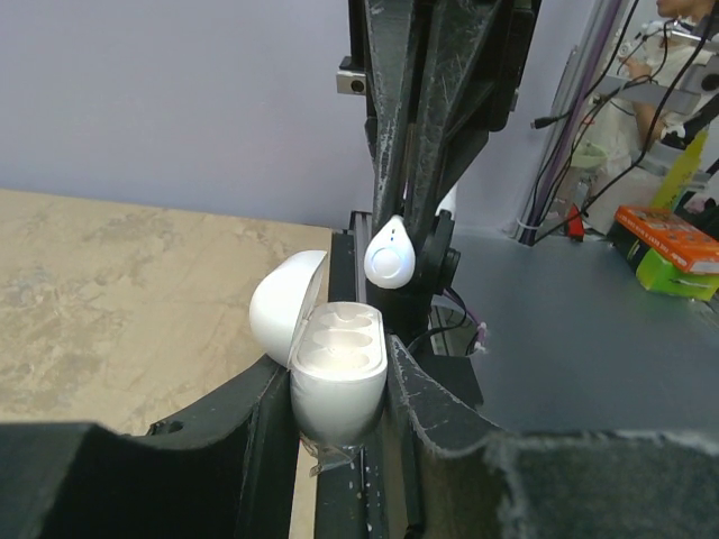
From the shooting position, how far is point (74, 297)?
0.485 m

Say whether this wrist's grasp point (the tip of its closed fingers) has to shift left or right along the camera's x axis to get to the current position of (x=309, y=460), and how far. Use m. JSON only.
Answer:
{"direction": "left", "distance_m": 0.040}

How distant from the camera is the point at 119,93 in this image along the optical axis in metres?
0.633

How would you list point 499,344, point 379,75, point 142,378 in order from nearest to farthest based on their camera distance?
point 379,75, point 142,378, point 499,344

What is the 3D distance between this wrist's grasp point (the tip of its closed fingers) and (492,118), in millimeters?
113

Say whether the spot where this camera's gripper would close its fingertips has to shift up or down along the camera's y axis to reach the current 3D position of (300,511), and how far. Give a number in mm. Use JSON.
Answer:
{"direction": "down", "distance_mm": 157}

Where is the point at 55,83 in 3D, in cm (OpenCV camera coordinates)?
(-44.9, -27.3, 62.4)

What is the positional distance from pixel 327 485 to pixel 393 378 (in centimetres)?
29.1

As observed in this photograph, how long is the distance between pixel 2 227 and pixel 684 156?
3.482 ft

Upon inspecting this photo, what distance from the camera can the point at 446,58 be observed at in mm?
132

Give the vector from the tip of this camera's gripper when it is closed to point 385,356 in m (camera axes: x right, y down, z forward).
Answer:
(0.013, -0.002, -0.031)

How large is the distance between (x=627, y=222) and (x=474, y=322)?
15.51 inches

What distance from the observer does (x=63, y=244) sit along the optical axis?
566mm

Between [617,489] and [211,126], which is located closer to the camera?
[617,489]

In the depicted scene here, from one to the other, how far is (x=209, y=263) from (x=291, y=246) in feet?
0.404

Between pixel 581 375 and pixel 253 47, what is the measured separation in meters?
0.602

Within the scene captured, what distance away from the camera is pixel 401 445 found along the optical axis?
0.205ft

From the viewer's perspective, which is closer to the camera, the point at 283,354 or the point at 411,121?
the point at 283,354

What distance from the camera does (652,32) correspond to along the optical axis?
622 millimetres

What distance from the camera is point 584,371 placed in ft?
1.656

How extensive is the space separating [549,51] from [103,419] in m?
0.702

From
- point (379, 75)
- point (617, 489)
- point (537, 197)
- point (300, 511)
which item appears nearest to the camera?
point (617, 489)

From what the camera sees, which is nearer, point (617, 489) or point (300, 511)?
point (617, 489)

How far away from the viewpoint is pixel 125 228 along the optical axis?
61.9 centimetres

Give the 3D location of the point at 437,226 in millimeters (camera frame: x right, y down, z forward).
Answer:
(69, -46, 428)

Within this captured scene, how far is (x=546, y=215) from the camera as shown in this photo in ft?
2.435

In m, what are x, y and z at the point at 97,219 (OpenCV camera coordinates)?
(-0.389, -0.078, 0.627)
